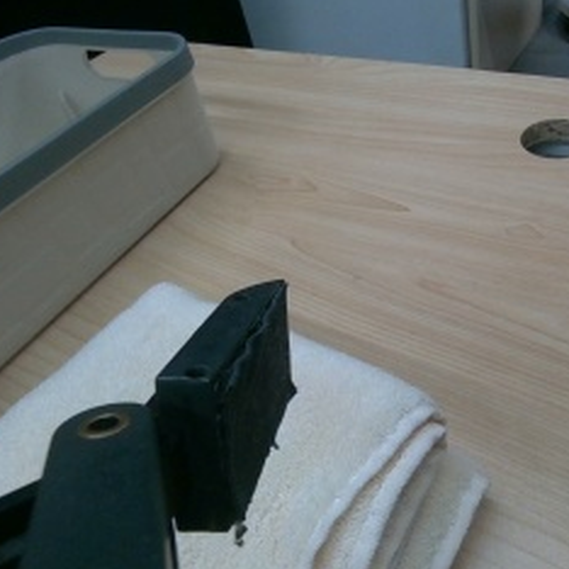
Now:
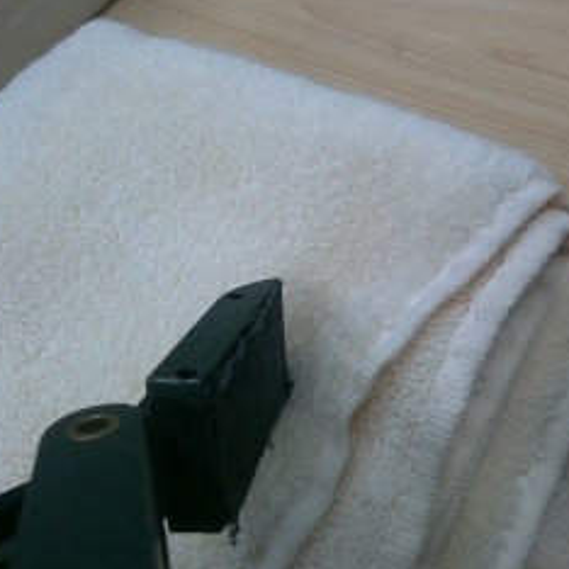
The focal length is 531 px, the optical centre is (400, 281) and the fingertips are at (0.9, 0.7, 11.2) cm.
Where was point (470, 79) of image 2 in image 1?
[406, 300]
